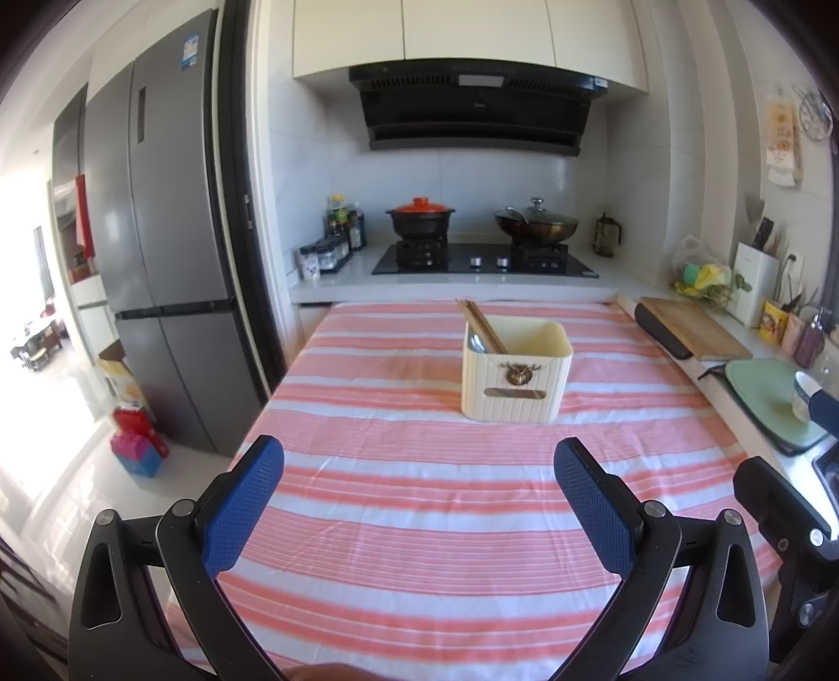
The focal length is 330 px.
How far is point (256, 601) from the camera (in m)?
0.24
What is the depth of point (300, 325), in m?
1.01
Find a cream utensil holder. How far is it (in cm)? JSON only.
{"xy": [519, 386], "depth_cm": 45.4}
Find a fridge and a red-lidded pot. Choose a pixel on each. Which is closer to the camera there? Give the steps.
Fridge: pixel (164, 256), depth ≈ 84.2 cm
Red-lidded pot: pixel (423, 218), depth ≈ 103.8 cm
Compare the depths: 84.2 < 103.8
Closer to the camera: fridge
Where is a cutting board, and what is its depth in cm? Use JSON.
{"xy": [686, 320], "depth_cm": 61.8}
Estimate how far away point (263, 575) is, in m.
0.27
